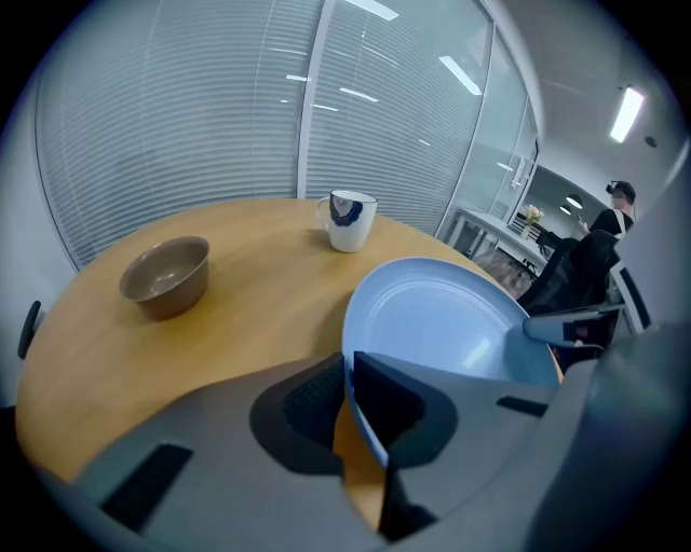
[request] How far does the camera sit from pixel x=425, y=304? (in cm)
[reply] 18.5 cm
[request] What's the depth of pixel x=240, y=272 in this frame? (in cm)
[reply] 20.4 cm
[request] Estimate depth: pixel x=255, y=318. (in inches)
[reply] 6.1 in
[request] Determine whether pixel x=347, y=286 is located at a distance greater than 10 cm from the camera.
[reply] yes
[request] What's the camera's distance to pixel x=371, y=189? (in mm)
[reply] 693 mm
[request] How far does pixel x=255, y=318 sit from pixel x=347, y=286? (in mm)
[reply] 119 mm
